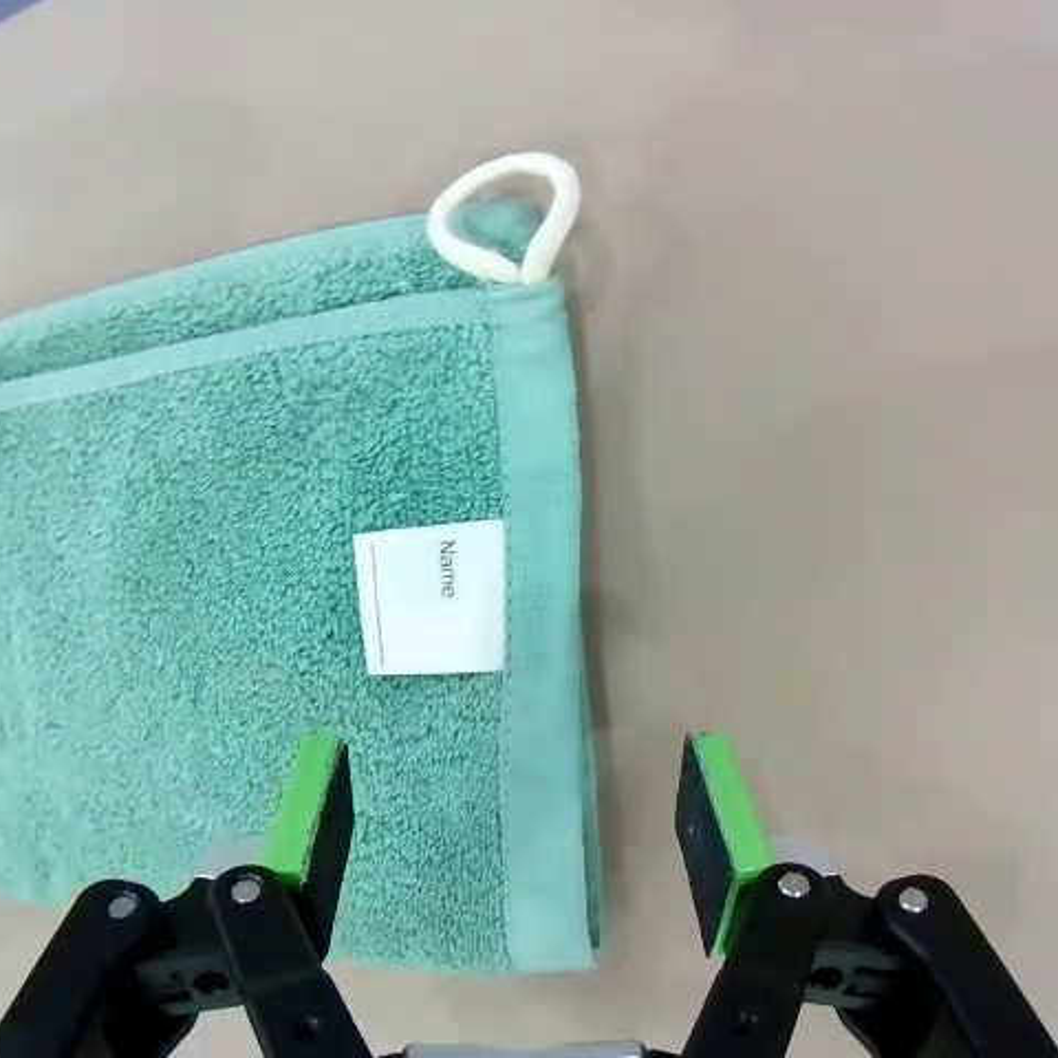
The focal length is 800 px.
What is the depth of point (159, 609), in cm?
19.6
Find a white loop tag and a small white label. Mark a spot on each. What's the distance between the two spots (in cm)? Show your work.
White loop tag: pixel (472, 258), depth ~ 15.9 cm
Small white label: pixel (433, 578), depth ~ 17.7 cm
Offset across the image ~ 6.7 cm
Depth offset = 17.7 - 15.9 = 1.8 cm
Straight-line distance = sqrt(offset across the image**2 + depth offset**2) = sqrt(6.7**2 + 1.8**2) = 6.9 cm
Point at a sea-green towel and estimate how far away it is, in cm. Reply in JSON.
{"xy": [76, 627], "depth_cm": 20.4}
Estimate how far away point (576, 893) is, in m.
0.175
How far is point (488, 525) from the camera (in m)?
0.173
